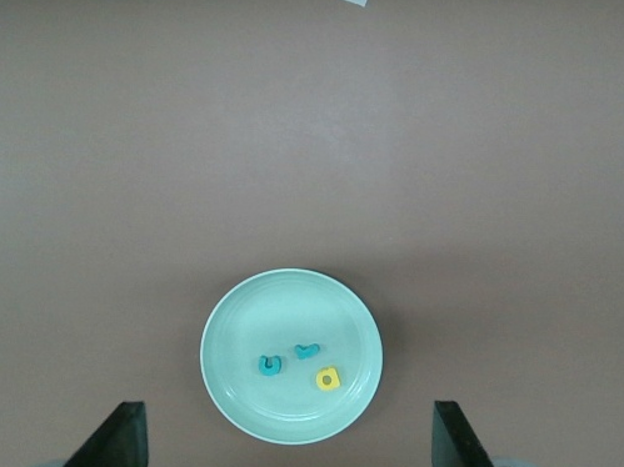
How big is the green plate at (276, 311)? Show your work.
True size ≈ 19.8 cm
Opposite edges: (200, 356), (382, 356)
Apparent size = 382 - 200 = 182 px
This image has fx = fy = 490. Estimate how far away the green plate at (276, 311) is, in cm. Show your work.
Distance = focal length · true size / apparent size = 490 · 19.8 / 182 = 53.3 cm
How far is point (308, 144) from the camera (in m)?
0.529
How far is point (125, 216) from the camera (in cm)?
54.0
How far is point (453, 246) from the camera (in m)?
0.536
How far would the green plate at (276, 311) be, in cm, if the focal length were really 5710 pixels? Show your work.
Distance = focal length · true size / apparent size = 5710 · 19.8 / 182 = 621.2 cm
